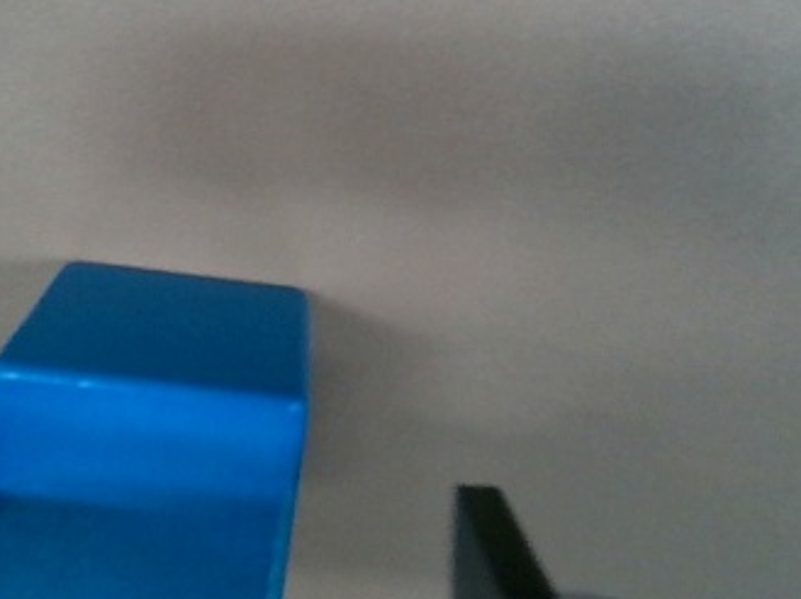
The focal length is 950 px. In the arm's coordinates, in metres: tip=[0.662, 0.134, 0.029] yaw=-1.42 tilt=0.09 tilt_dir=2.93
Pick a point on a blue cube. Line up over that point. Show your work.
Blue cube: pixel (139, 461)
Where the gripper would land: (207, 514)
Gap right in the picture ≈ -0.008 m
Gap up in the picture ≈ 0.021 m
Picture right, in the arm's axes = (cos(yaw), sin(yaw)) = (cos(-1.42), sin(-1.42)) = (0.150, -0.989)
Picture up, in the arm's axes = (-sin(yaw), cos(yaw)) = (0.989, 0.150)
Move = gap right × picture right + gap up × picture up = -0.008 × (0.150, -0.989) + 0.021 × (0.989, 0.150) = (0.020, 0.011) m
Target = tip + move = (0.662, 0.134) + (0.020, 0.011) = (0.682, 0.145) m
Distance to move = √(0.020² + 0.011²) = 0.023 m
Lined up before moving (within 0.02 m)? 0.023 ≥ 0.02, so no
